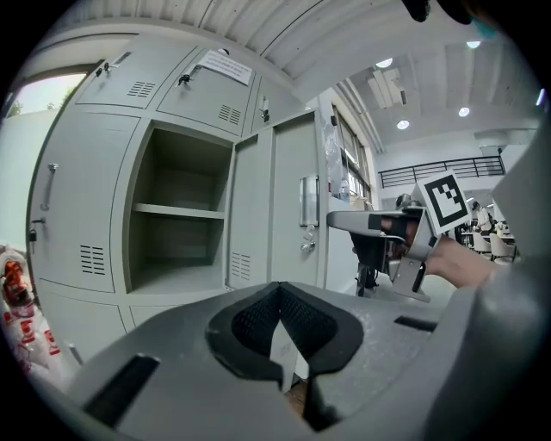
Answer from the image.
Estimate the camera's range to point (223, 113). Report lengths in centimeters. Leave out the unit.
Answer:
32.6
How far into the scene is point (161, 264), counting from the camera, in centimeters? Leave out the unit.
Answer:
39.2
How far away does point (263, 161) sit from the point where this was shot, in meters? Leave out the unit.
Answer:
0.285
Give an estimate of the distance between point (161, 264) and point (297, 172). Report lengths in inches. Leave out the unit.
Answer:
22.7
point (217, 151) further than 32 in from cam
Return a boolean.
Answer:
False
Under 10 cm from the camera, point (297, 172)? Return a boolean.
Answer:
False
